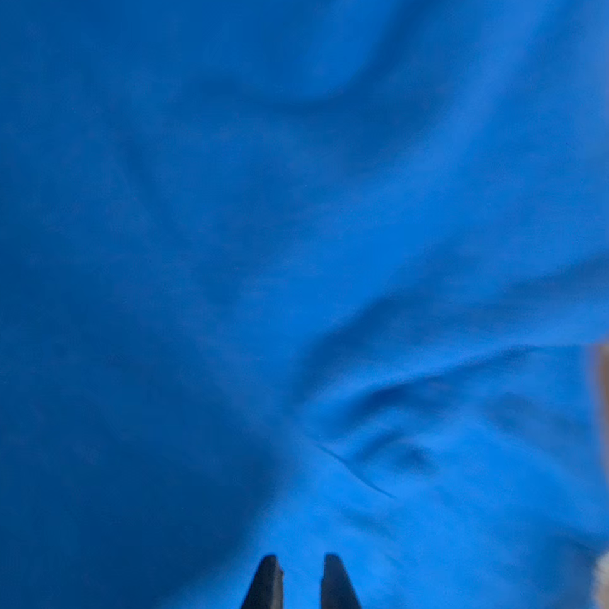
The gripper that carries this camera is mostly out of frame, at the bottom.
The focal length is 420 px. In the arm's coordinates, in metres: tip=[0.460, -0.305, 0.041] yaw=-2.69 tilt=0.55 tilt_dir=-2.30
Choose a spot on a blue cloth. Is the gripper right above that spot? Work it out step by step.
Blue cloth: pixel (196, 180)
Where the gripper would land: (240, 502)
Offset right in the image ≈ -0.013 m
Offset up in the image ≈ 0.079 m
Image right, in the arm's axes = (cos(yaw), sin(yaw)) = (cos(-2.69), sin(-2.69)) = (-0.900, -0.436)
Image up, in the arm's axes = (-sin(yaw), cos(yaw)) = (0.436, -0.900)
Move = offset right × image right + offset up × image up = -0.013 × (-0.900, -0.436) + 0.079 × (0.436, -0.900) = (0.046, -0.065) m
New position = tip + move = (0.460, -0.305) + (0.046, -0.065) = (0.506, -0.370) m
Length of the move = √(0.046² + (-0.065)²) = 0.080 m
Lined up (within 0.02 m)? 0.080 ≥ 0.02, so no
